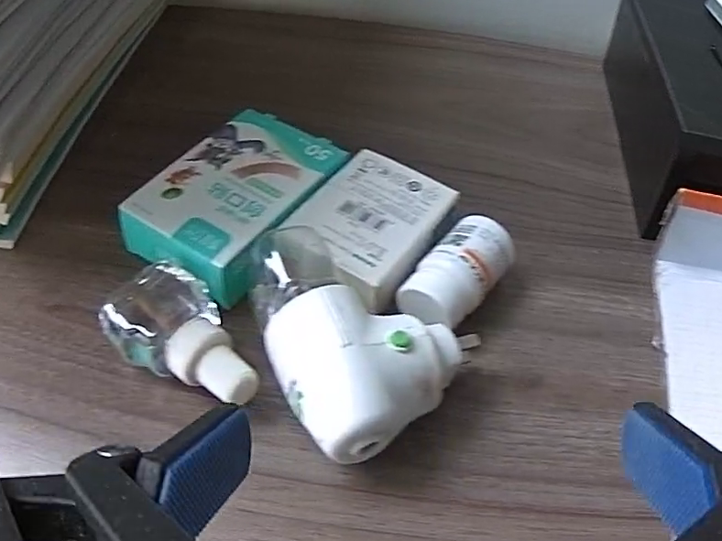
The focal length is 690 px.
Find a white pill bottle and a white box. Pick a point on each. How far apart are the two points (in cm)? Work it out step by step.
White pill bottle: pixel (469, 262), depth ≈ 30.9 cm
White box: pixel (377, 212), depth ≈ 33.2 cm
Difference in the image plane ≈ 5.0 cm
Depth difference = 33.2 − 30.9 = 2.3 cm
Total distance = √(difference in the image plane² + depth difference²) = √(5.0² + 2.3²) = 5.5 cm
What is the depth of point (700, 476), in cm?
10.3
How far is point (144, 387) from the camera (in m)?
0.278
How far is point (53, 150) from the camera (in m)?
0.363
